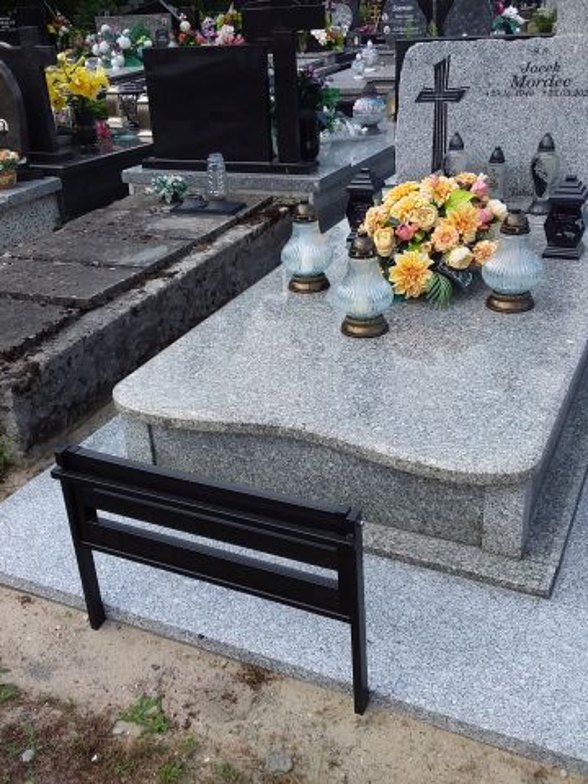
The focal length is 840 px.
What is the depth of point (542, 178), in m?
3.65
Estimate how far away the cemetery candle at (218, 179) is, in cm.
446.2
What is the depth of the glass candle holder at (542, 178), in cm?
370.6
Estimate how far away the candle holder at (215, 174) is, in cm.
446.2
